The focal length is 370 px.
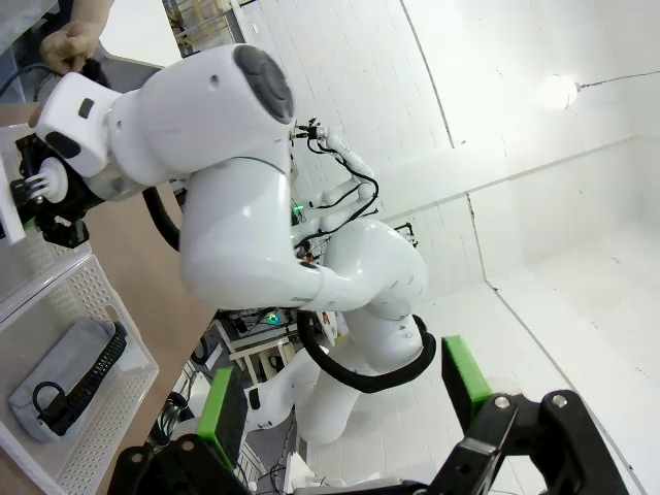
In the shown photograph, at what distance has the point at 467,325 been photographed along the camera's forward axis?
4.152 m

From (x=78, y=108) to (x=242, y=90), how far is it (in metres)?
0.141

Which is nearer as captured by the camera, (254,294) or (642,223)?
(254,294)

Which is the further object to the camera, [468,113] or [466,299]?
[466,299]

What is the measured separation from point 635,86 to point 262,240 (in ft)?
18.672

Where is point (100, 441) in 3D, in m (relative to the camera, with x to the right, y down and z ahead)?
(-0.306, 0.250, 0.383)

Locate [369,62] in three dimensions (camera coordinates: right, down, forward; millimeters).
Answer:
(408, -2058, 3682)

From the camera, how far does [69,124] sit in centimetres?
22.6

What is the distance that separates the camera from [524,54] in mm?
3513

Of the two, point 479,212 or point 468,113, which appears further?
point 479,212

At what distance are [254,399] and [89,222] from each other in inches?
21.14

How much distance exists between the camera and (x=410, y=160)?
4136 millimetres

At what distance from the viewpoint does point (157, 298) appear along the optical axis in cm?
71.8

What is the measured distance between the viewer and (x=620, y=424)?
203.0 centimetres

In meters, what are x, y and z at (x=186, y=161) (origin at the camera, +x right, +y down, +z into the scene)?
(-0.110, -0.069, 0.262)

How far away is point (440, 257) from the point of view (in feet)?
15.178

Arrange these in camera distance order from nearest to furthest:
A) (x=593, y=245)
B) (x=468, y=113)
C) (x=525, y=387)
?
1. (x=525, y=387)
2. (x=468, y=113)
3. (x=593, y=245)

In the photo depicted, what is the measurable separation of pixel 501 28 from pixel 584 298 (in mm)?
3193

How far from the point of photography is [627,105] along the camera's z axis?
3605 millimetres

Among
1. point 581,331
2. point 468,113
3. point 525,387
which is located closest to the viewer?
point 525,387

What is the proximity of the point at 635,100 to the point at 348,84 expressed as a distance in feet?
12.997

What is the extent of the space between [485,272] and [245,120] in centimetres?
494.2

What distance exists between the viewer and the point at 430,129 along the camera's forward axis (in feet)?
13.050
